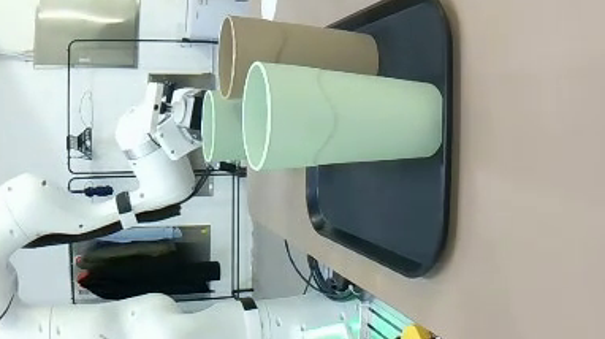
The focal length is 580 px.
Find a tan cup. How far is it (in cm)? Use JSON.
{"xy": [249, 40], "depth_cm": 53.8}
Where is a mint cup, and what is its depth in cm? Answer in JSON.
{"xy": [309, 116], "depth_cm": 42.4}
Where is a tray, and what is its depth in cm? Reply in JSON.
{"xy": [382, 209], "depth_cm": 58.6}
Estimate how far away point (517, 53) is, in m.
0.372
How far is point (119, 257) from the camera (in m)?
4.059
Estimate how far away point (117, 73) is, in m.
4.173
